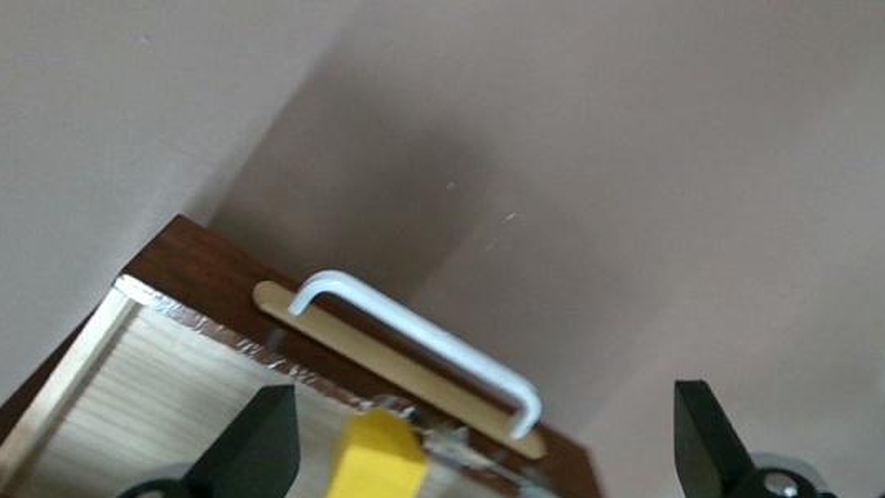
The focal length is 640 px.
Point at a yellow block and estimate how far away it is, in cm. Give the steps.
Position in the image: (381, 460)
Edge pixels: (334, 456), (423, 475)
Size in the image = sqrt((423 - 334)^2 + (475 - 456)^2) = 91 px
Physical size ≈ 5.3 cm
Depth = focal length * physical size / size in the image = 640 * 5.3 / 91 = 37.3 cm
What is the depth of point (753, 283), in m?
0.572
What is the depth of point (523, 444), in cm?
40.0
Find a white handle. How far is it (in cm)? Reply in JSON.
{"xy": [330, 282], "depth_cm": 35.3}
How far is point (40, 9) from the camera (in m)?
0.424
